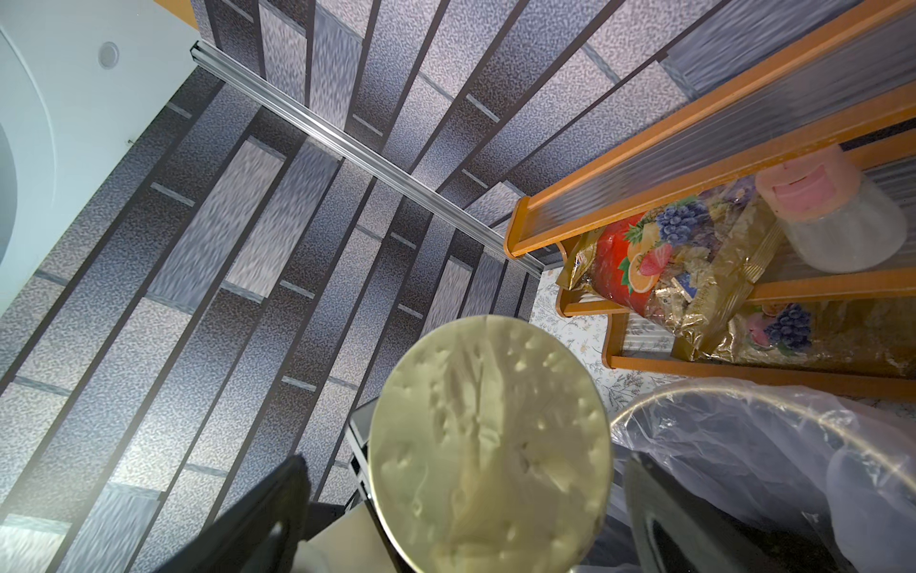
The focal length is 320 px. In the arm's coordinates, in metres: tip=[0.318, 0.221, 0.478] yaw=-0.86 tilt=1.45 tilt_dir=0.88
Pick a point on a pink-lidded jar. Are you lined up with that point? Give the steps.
Pink-lidded jar: at (825, 180)
Where the gripper would land if it went straight down: (546, 500)
Gap right in the image ≈ 0.160 m
Gap up in the image ≈ 0.186 m
Image right, in the arm's axes = (cos(yaw), sin(yaw)) = (cos(-0.86), sin(-0.86)) = (0.652, -0.758)
Image up, in the arm's axes = (-sin(yaw), cos(yaw)) = (0.758, 0.652)
Move = gap right × image right + gap up × image up = 0.160 × (0.652, -0.758) + 0.186 × (0.758, 0.652) = (0.245, 0.000) m
Target = tip + move = (0.318, 0.221) + (0.245, 0.000) = (0.563, 0.221) m
Distance to move = √(0.245² + 0.000²) = 0.245 m
Lined up (within 0.02 m)? 0.245 ≥ 0.02, so no
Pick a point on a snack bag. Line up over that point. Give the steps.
Snack bag: at (675, 261)
Where the gripper would land if it went straight down: (546, 500)
Gap right in the image ≈ 0.052 m
Gap up in the image ≈ 0.268 m
Image right, in the arm's axes = (cos(yaw), sin(yaw)) = (cos(-0.86), sin(-0.86)) = (0.652, -0.758)
Image up, in the arm's axes = (-sin(yaw), cos(yaw)) = (0.758, 0.652)
Move = gap right × image right + gap up × image up = 0.052 × (0.652, -0.758) + 0.268 × (0.758, 0.652) = (0.237, 0.135) m
Target = tip + move = (0.318, 0.221) + (0.237, 0.135) = (0.555, 0.356) m
Distance to move = √(0.237² + 0.135²) = 0.273 m
Already lined up (within 0.02 m)? 0.273 ≥ 0.02, so no
